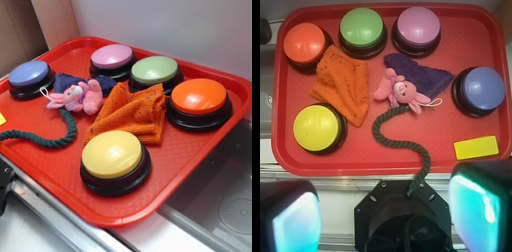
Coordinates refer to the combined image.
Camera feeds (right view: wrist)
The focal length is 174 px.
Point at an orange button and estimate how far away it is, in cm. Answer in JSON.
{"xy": [305, 44], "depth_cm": 27.1}
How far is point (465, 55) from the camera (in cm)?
31.2
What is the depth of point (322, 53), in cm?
27.6
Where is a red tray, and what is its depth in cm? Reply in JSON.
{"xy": [385, 160], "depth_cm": 29.4}
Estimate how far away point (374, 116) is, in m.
0.298
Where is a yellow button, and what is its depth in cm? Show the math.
Position in the image: (316, 127)
Edges: (299, 144), (332, 112)
Size in pixels = sqrt((332 - 299)**2 + (144 - 112)**2) = 46 px
Real size ~ 7.0 cm
Distance from the camera = focal length * real size / size in pixels = 174 * 7.0 / 46 = 26.5 cm
